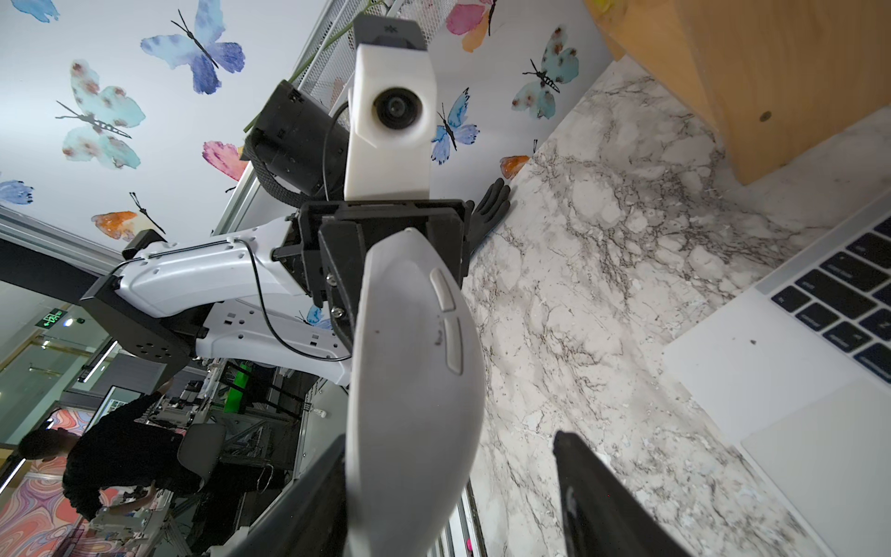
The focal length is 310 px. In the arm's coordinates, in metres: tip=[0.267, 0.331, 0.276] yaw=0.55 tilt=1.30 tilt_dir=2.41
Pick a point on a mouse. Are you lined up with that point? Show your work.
Mouse: pixel (415, 385)
Going straight down, the gripper lands at: (464, 457)
Gap right in the picture ≈ 0.009 m (measured in the arm's xy plane; from this camera angle, the point appears left of the landing spot)
Gap up in the picture ≈ 0.010 m
Picture right, in the arm's axes = (cos(yaw), sin(yaw)) = (cos(0.55), sin(0.55)) = (0.853, 0.523)
Picture up, in the arm's axes = (-sin(yaw), cos(yaw)) = (-0.523, 0.853)
Move = gap right · picture right + gap up · picture up = 0.009 · (0.853, 0.523) + 0.010 · (-0.523, 0.853) = (0.002, 0.013) m
Target = tip + move = (0.267, 0.331) + (0.002, 0.013) = (0.269, 0.344) m
Length of the move = √(0.002² + 0.013²) = 0.013 m
Lined up (within 0.02 m)? 0.013 < 0.02, so yes
